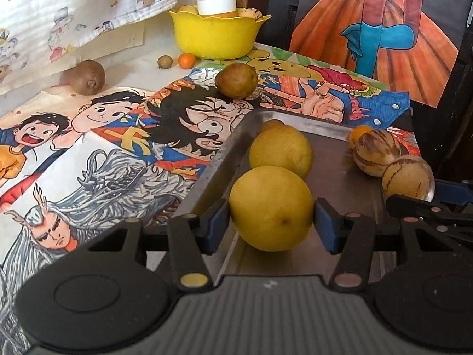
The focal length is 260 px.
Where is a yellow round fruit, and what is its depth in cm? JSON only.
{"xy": [271, 204], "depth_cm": 13.3}
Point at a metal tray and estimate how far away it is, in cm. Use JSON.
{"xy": [334, 178], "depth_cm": 25.6}
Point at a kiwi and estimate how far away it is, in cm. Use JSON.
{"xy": [88, 76], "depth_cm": 29.3}
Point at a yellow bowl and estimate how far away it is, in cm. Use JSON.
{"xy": [212, 37], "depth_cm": 46.3}
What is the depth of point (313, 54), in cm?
86.2
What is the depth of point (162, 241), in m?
0.090
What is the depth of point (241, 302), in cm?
4.9
